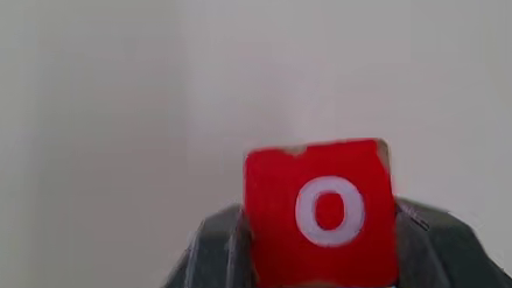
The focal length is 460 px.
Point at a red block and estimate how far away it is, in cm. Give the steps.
Pixel: (323, 215)
Endpoints: (249, 217), (395, 213)
Apparent span = sqrt((395 - 249)**2 + (217 - 213)**2) = 146 px
Actual span ~ 3.1 cm
Distance from the camera = focal length * actual span / apparent span = 460 * 3.1 / 146 = 9.8 cm
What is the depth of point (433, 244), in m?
0.074
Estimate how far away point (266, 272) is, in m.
0.097
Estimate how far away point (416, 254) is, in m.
0.081
